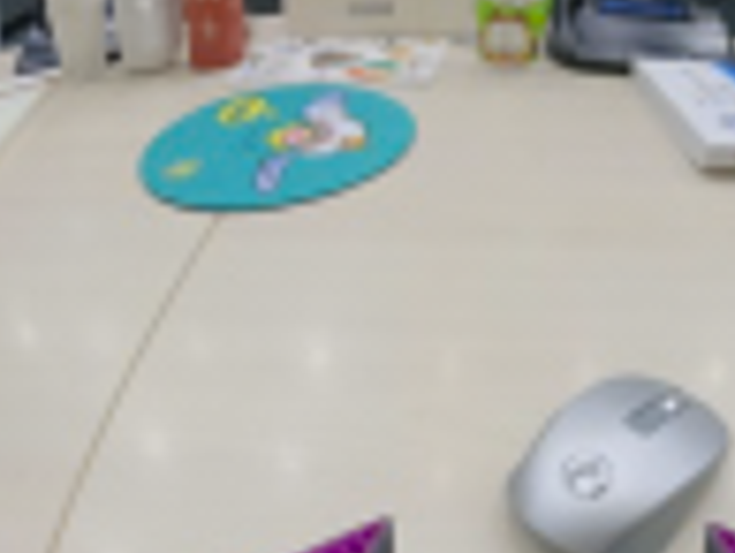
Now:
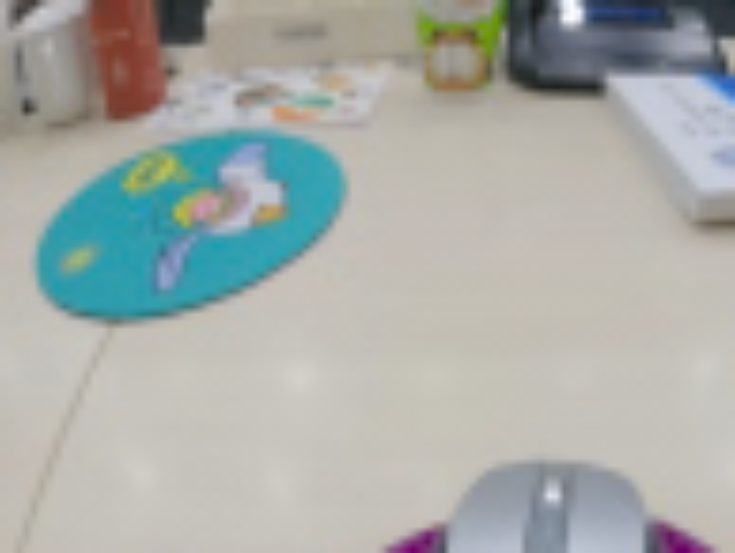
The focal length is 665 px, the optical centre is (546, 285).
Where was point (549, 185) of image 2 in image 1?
[584, 138]
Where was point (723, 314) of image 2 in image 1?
[721, 234]
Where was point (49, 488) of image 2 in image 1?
[163, 327]
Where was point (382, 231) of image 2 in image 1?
[448, 161]
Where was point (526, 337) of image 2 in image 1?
[565, 237]
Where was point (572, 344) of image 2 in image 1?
[600, 244]
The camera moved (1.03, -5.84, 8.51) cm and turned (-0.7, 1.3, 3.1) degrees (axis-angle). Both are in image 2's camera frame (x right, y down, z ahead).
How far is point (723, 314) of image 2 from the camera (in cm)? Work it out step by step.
In image 1: (721, 234)
Lens distortion: small
With the camera's turn undone = (721, 234) rotated by (0.7, -1.3, -3.1) degrees = (702, 217)
Shift in y = 217 − 314 = -97 px
Pixels from centre = 217 − 285 = -68 px
Depth = (focal length × move down − pixels from centre × move ahead) ÷ shift = (665 × (-5.84) − (-68) × 8.51) ÷ (-97) = (-3883.6 − (-578.68)) ÷ (-97) = -3304.92 ÷ (-97) = 34.1 cm
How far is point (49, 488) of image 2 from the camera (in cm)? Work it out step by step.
In image 1: (163, 327)
Lens distortion: too large to triangulate
Depth ≈ 21.4 cm
